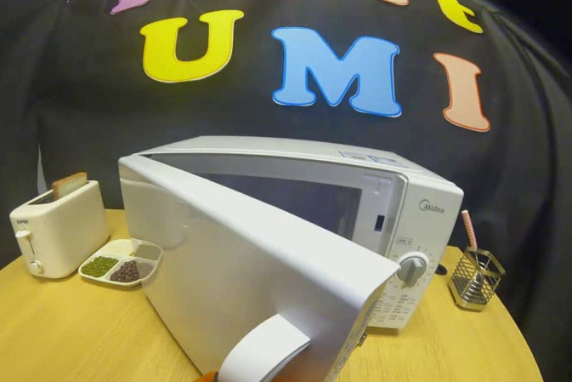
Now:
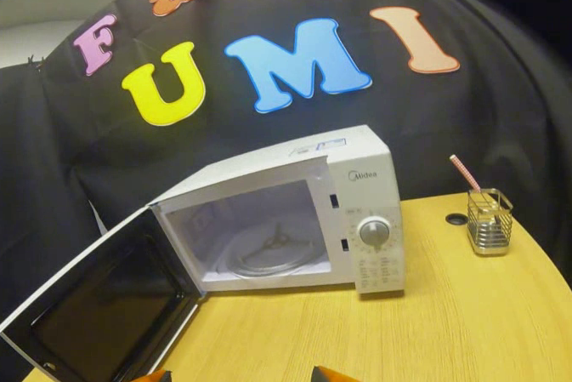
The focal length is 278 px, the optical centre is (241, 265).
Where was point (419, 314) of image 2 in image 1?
[414, 355]
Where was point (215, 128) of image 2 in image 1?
[216, 101]
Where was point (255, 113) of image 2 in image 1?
[269, 100]
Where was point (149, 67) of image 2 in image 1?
[181, 21]
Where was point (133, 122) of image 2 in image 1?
[130, 69]
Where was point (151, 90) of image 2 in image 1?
[169, 43]
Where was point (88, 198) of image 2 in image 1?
[39, 137]
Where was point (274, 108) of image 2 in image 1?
[291, 103]
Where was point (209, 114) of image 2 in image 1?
[218, 85]
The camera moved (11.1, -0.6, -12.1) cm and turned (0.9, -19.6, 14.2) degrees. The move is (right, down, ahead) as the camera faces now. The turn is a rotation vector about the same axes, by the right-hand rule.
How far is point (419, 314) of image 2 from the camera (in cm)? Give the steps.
Same point in image 1: (414, 355)
Lens distortion: too large to triangulate
Depth by eye ~ 33.3 cm
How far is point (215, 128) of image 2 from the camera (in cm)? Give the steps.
Same point in image 1: (216, 101)
Lens distortion: too large to triangulate
Depth by eye ~ 76.9 cm
